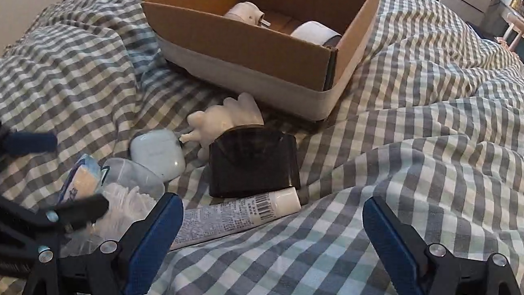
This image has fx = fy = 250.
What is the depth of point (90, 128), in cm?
19.2
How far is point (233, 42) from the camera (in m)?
0.20
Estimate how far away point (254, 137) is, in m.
0.20
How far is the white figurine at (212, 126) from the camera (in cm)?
23.1
